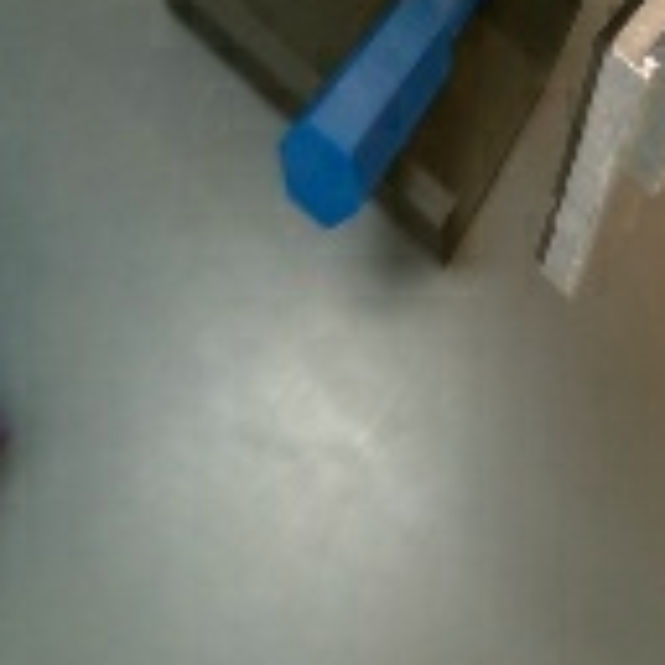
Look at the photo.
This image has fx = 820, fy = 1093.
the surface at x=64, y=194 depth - 28cm
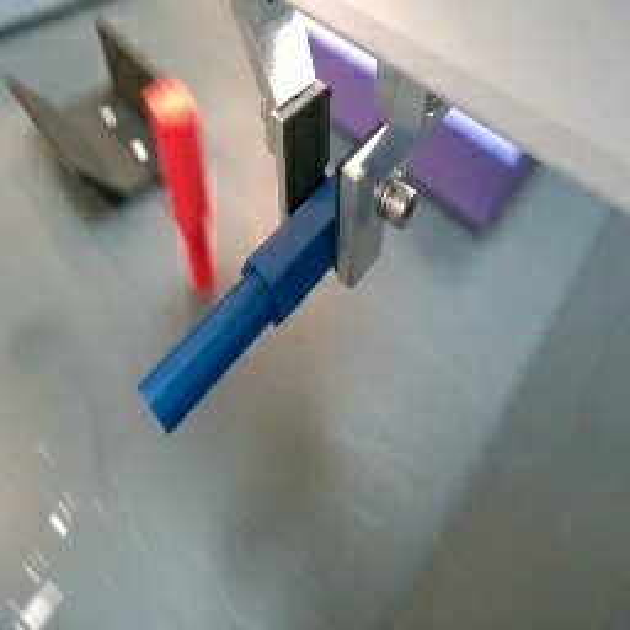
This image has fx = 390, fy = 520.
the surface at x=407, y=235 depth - 29cm
